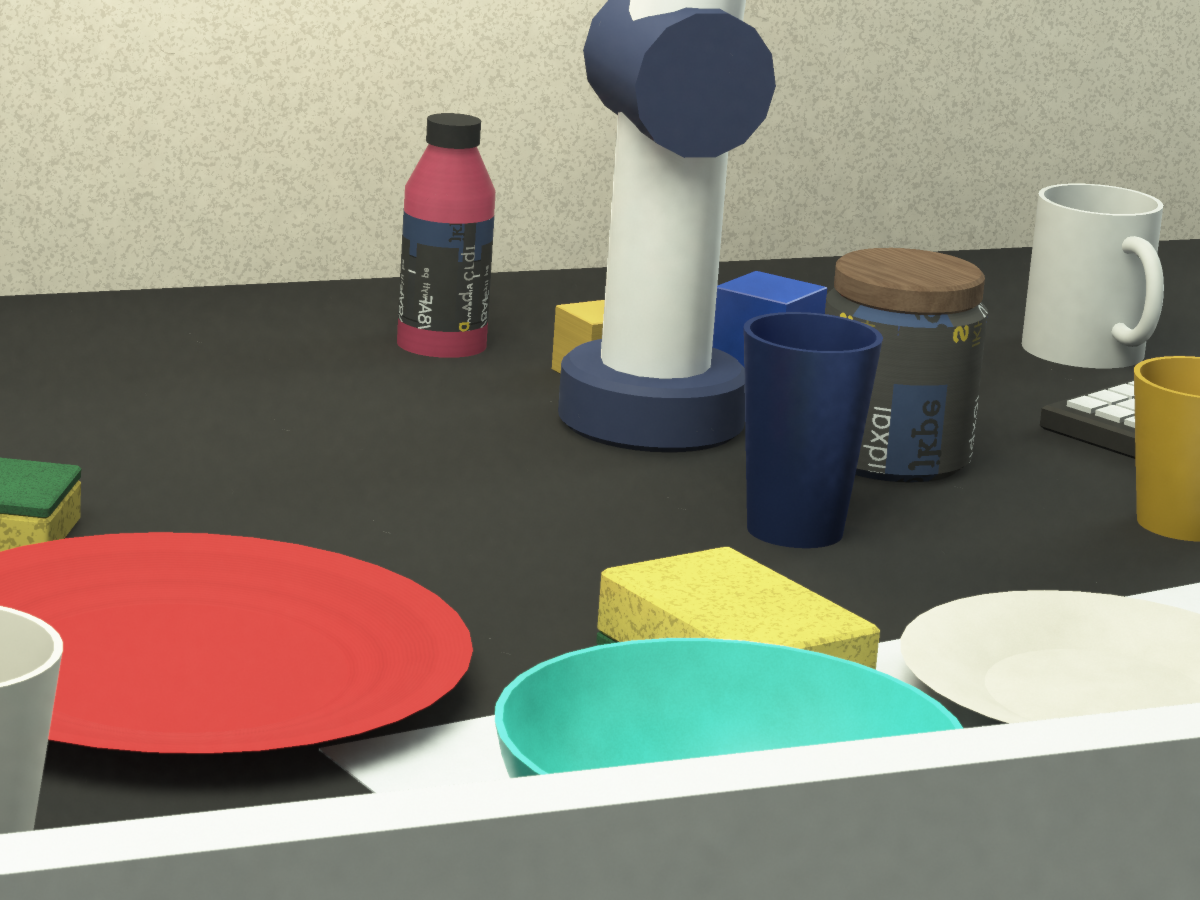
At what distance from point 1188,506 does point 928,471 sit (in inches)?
5.41

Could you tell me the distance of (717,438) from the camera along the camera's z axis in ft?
5.846

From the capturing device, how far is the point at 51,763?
1.355 meters

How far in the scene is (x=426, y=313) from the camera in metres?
1.899

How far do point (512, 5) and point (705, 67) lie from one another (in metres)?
0.336

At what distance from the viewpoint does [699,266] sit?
1766 millimetres

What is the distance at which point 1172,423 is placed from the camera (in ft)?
5.502

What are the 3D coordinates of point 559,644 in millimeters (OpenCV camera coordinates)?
(-18, 86, 1511)

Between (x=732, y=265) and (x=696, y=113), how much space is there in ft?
1.357

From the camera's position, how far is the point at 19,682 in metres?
1.177

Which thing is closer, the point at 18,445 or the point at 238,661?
the point at 238,661

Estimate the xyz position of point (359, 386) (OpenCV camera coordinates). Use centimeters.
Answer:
(-13.0, -3.4, 184.5)

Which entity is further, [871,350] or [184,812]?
[871,350]

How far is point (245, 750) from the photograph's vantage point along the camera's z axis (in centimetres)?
133.2

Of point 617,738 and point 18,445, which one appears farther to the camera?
point 18,445

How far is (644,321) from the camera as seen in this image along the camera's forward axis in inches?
69.69

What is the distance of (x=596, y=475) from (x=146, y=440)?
0.754 ft
